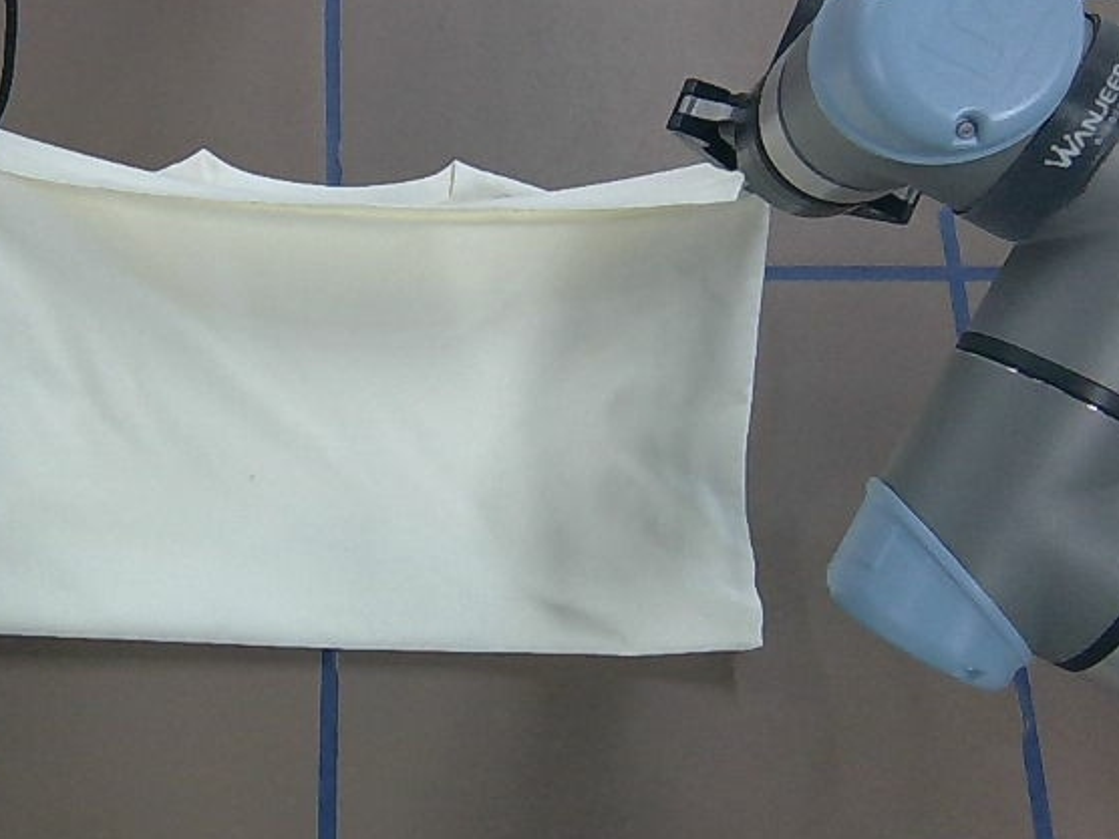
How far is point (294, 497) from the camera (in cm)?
82.9
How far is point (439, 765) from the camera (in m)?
0.790
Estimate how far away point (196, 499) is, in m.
0.826
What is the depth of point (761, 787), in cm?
78.9
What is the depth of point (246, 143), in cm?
93.3
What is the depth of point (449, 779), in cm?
78.8
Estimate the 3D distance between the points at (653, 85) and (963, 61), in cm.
51.7
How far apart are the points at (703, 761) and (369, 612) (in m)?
0.205
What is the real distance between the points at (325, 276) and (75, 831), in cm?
35.1
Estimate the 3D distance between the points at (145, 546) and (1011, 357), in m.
0.487
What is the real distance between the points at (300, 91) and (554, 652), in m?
0.410
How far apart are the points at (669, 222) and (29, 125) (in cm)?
42.6
